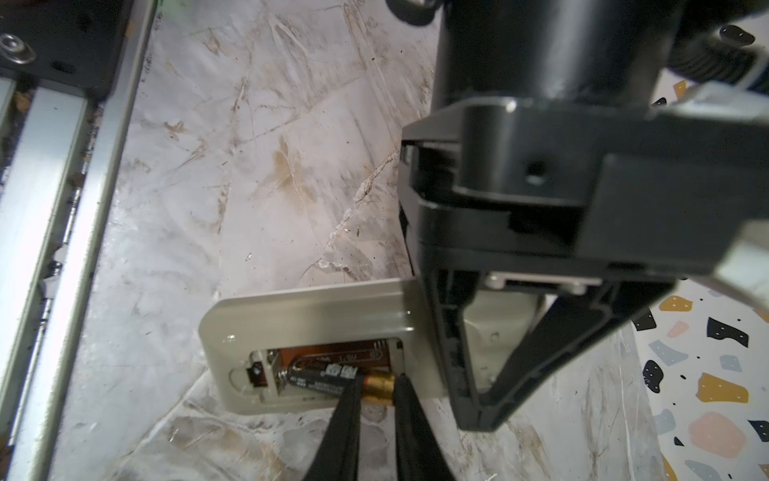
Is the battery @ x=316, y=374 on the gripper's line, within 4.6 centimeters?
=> yep
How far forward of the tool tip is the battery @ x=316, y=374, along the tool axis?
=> approximately 0.7 centimeters
